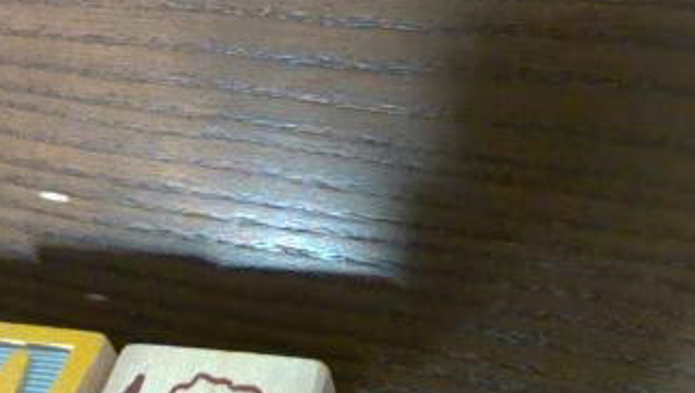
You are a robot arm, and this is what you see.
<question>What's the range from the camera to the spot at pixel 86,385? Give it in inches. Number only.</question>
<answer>3.9</answer>
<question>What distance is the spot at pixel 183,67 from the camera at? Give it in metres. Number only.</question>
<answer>0.104</answer>
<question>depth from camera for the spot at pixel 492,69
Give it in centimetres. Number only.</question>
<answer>9.3</answer>
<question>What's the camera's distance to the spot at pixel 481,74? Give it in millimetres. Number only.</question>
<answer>93</answer>
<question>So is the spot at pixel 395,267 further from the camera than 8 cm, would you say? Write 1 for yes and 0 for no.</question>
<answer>1</answer>
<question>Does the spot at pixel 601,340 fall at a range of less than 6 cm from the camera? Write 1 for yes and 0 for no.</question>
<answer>0</answer>
